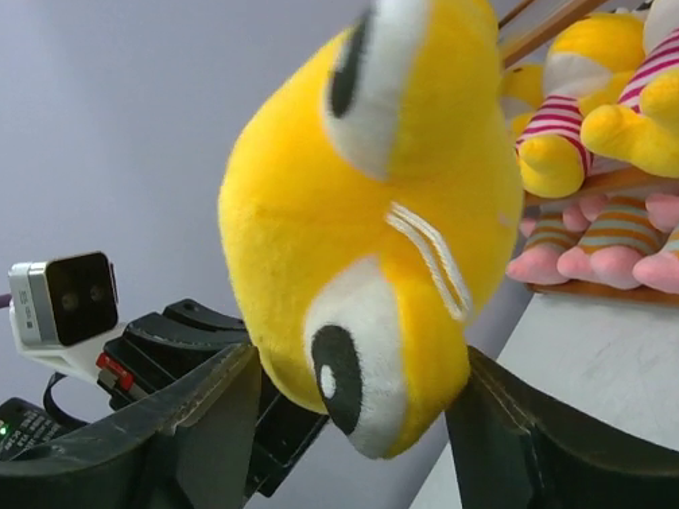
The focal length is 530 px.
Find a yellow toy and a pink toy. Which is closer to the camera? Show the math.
Yellow toy: at (592, 59), depth ≈ 45.4 cm
Pink toy: at (619, 239), depth ≈ 52.9 cm
Depths: 45.4 < 52.9
Answer: yellow toy
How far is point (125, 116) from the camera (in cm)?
65.1
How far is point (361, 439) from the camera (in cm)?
11.3
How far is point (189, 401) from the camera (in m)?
0.10
